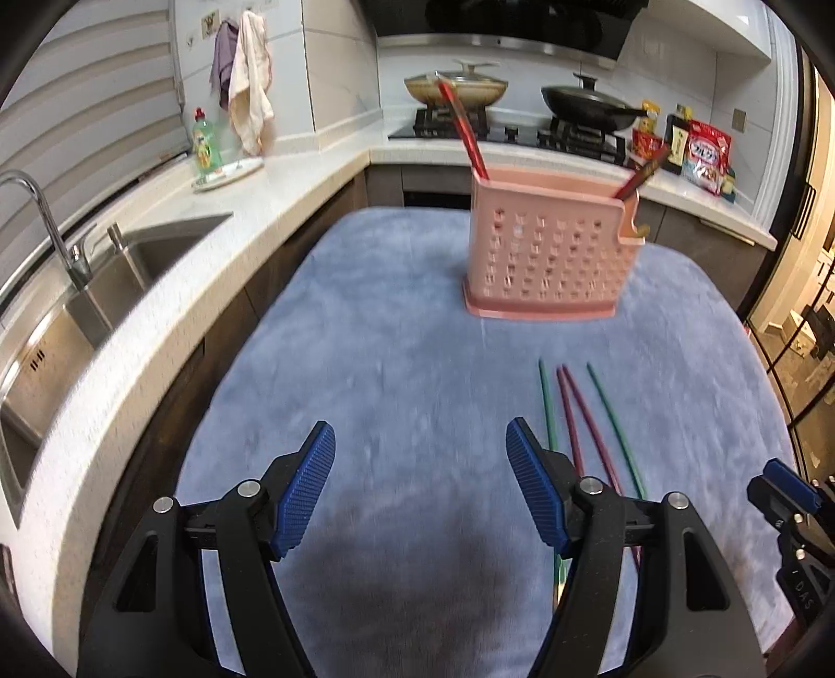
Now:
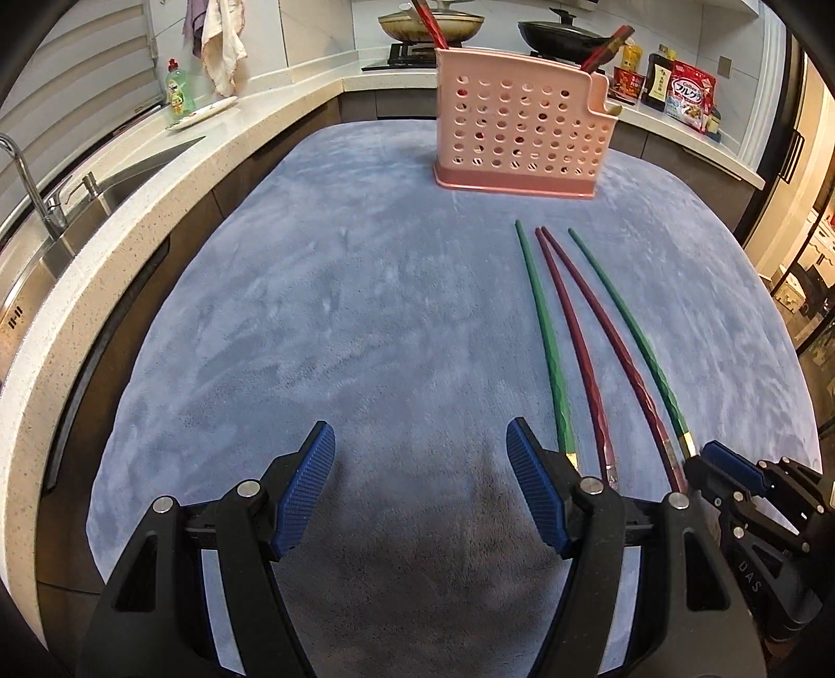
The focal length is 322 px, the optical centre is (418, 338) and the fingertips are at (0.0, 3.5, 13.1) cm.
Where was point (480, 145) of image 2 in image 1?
[511, 276]
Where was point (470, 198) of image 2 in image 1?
[498, 329]
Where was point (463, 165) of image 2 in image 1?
[493, 295]
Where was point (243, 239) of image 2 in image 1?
[281, 360]
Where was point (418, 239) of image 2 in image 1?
[449, 383]
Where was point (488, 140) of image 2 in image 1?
[519, 271]
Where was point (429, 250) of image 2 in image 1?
[459, 398]
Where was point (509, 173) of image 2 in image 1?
[536, 302]
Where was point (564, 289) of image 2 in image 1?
[576, 435]
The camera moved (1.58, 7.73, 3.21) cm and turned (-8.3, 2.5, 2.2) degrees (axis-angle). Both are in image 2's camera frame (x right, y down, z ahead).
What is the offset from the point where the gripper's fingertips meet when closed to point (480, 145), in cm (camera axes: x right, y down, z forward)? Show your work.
Match in image 1: (511, 276)
Lens distortion: too large to triangulate
Depth: about 26.1 cm
Right of the camera: about 5.9 cm
Down from the camera: about -18.3 cm
Offset = (right, down, depth) - fingertips = (5.9, -18.3, 26.1) - (0.0, 3.5, 13.1) = (5.9, -21.8, 13.0) cm
Between the fingers? no
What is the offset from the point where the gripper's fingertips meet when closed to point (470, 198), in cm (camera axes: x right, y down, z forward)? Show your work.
Match in image 1: (498, 329)
Lens distortion: too large to triangulate
Depth: about 28.9 cm
Right of the camera: about 5.1 cm
Down from the camera: about -13.6 cm
Offset = (right, down, depth) - fingertips = (5.1, -13.6, 28.9) - (0.0, 3.5, 13.1) = (5.1, -17.1, 15.8) cm
Between the fingers? no
